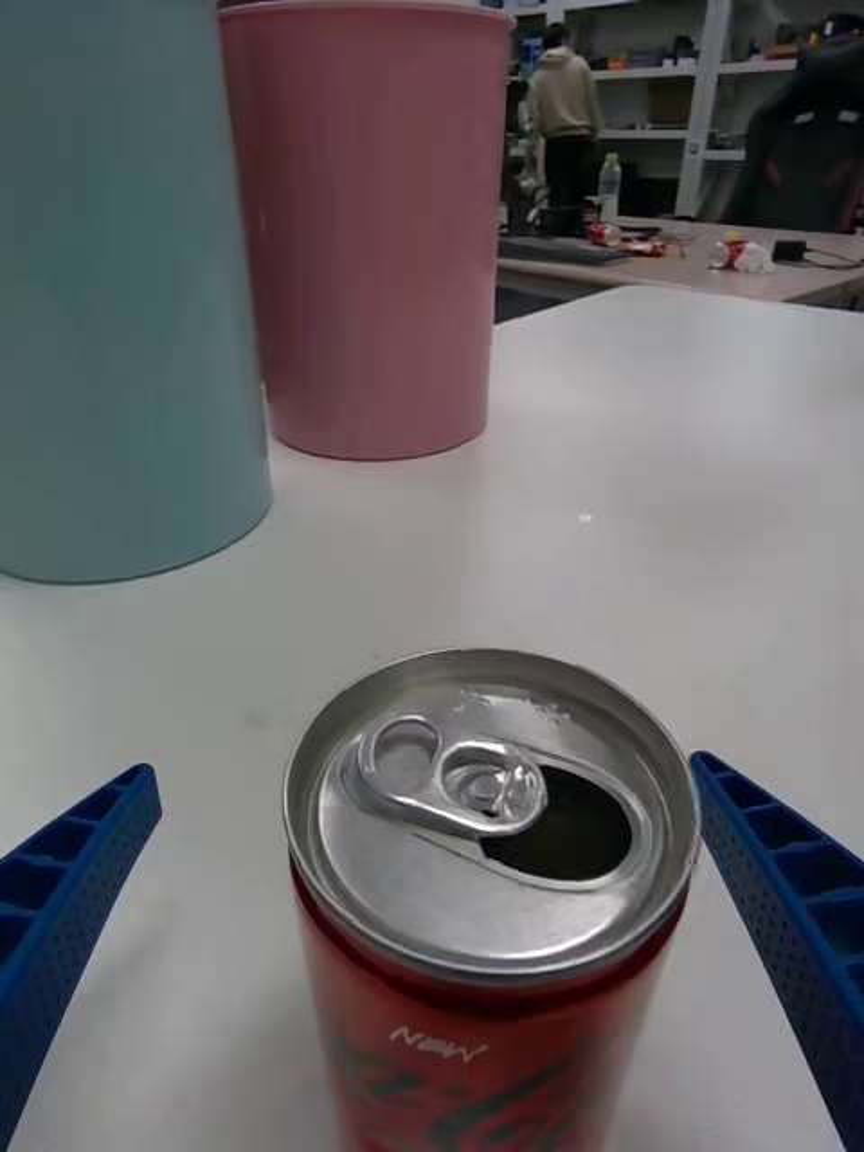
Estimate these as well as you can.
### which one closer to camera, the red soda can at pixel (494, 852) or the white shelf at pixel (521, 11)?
Pretty sure it's the red soda can.

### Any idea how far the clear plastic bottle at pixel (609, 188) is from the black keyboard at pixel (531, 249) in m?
Estimated: 0.710 m.

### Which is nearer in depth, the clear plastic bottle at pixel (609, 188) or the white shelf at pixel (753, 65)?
The clear plastic bottle, by the look of it.

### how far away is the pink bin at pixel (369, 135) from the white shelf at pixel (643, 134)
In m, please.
Looks like 7.042 m.

